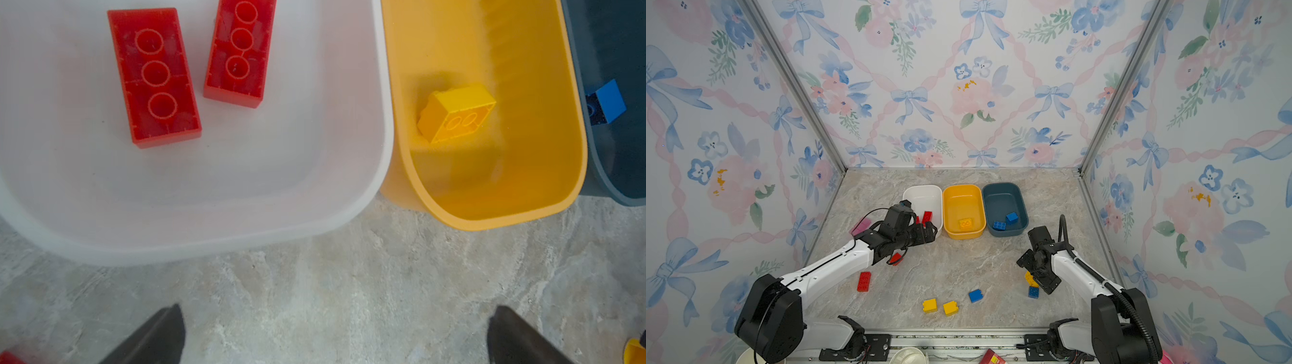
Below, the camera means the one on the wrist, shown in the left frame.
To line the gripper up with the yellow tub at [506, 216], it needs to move 4.1 in to the right.
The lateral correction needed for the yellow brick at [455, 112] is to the right.
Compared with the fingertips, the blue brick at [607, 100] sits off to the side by 10.5 in to the right.
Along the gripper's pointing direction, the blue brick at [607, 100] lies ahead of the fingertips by 9.1 in.
